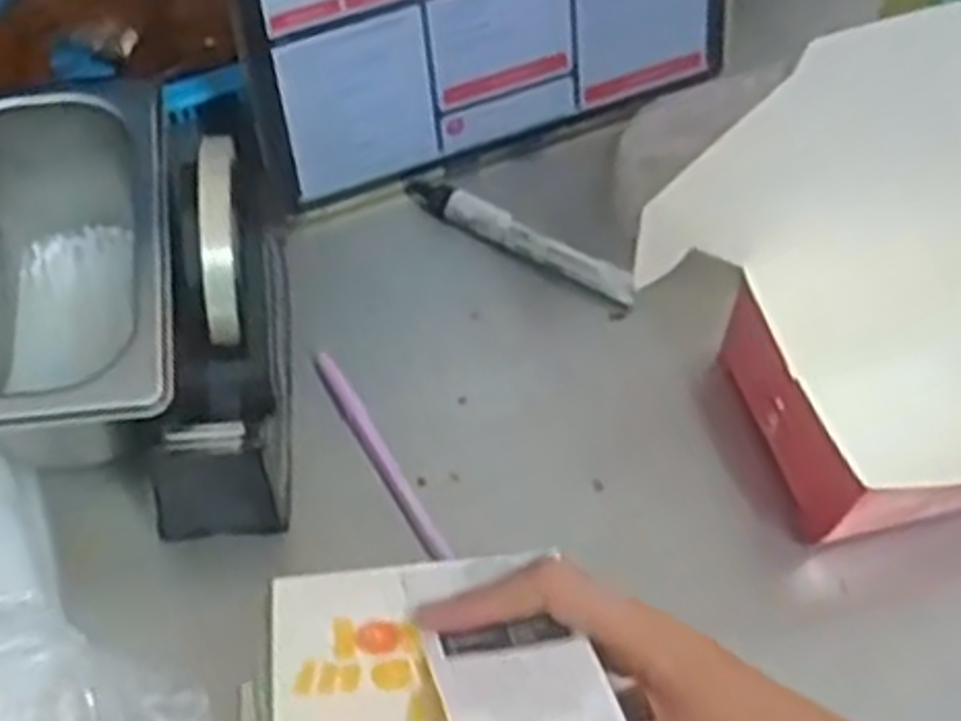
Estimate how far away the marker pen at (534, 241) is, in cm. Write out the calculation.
Edge pixels: (407, 185), (634, 297)
True size parallel to the image plane ≈ 12.6 cm
Apparent size = √((634 - 407)² + (297 - 185)²) = 253 px
Focal length ≈ 1280 px
Depth = focal length × true size / apparent size = 1280 × 12.6 / 253 = 63.7 cm
